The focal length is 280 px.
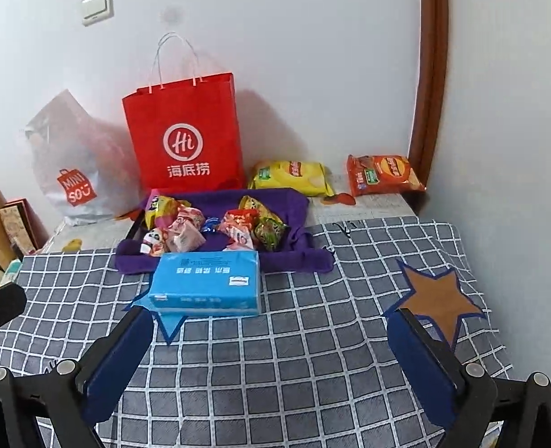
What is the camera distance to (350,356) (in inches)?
12.63

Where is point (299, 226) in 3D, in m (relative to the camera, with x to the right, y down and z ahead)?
(0.042, 0.004, 0.485)

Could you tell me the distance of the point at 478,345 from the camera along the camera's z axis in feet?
0.996

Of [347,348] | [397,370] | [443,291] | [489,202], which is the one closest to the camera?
[397,370]

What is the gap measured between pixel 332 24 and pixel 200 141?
39.6 centimetres

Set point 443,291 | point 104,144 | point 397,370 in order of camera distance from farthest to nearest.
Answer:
point 104,144 → point 443,291 → point 397,370

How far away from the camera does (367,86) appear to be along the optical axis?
23.18 inches

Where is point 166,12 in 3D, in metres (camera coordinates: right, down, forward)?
(-0.236, -0.467, 0.444)

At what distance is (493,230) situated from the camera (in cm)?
43.2

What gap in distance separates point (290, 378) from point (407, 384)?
0.152 metres

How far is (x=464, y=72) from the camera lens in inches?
17.28

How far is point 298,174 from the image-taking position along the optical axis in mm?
627

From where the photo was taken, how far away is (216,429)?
9.94 inches

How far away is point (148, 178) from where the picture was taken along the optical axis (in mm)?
571

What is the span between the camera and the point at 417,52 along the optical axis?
530mm

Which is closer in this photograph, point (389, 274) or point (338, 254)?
point (389, 274)

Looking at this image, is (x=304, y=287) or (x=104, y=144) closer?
(x=304, y=287)

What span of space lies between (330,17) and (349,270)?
53.7 centimetres

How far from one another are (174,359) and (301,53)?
63.3cm

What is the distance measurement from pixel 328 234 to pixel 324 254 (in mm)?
71

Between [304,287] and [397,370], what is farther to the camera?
[304,287]

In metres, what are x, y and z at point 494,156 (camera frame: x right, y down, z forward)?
(0.432, -0.136, 0.409)

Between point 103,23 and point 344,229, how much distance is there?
0.723 metres
